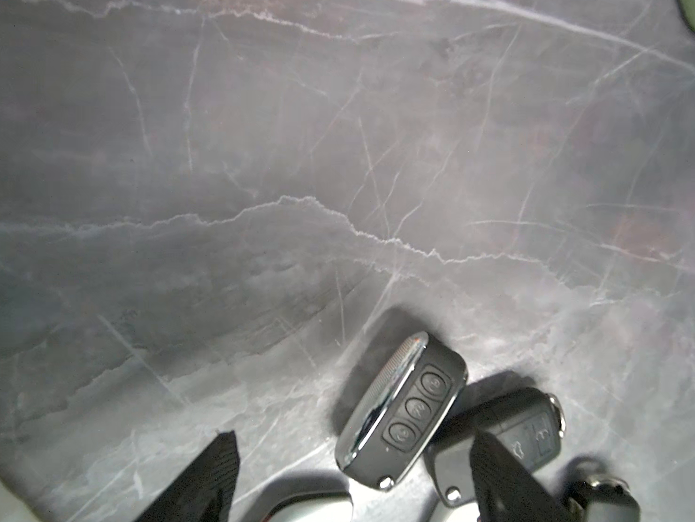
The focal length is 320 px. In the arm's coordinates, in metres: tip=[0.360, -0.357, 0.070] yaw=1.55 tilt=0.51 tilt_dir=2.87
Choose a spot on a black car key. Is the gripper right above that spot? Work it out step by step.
Black car key: at (399, 413)
Spot straight below the gripper: (346, 387)
Offset right in the picture ≈ 0.021 m
Offset up in the picture ≈ -0.008 m
Picture right, in the arm's axes = (cos(yaw), sin(yaw)) = (cos(1.55), sin(1.55)) = (0.021, 1.000)
Picture up, in the arm's axes = (-sin(yaw), cos(yaw)) = (-1.000, 0.021)
Move = offset right × picture right + offset up × picture up = 0.021 × (0.021, 1.000) + (-0.008) × (-1.000, 0.021) = (0.008, 0.021) m
Target = tip + move = (0.360, -0.357) + (0.008, 0.021) = (0.368, -0.336) m
Distance to move = √(0.008² + 0.021²) = 0.022 m
Lined up (within 0.02 m)? 0.022 ≥ 0.02, so no
